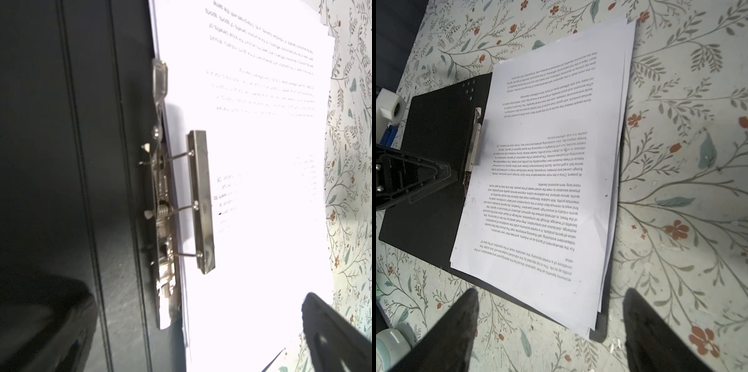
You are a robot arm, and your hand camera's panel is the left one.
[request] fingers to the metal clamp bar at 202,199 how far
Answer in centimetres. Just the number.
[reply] 4.6
